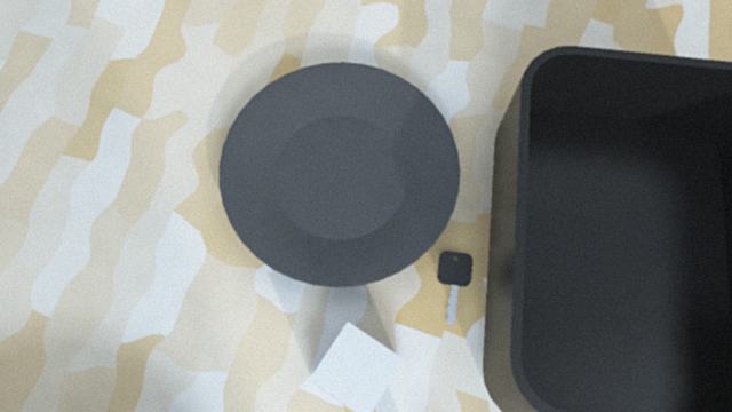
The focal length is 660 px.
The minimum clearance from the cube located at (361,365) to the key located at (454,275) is 4.5 centimetres.
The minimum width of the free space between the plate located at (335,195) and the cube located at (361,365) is 2.8 centimetres.
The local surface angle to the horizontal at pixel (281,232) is 24 deg.
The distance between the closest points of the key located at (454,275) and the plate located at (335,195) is 1.8 centimetres.
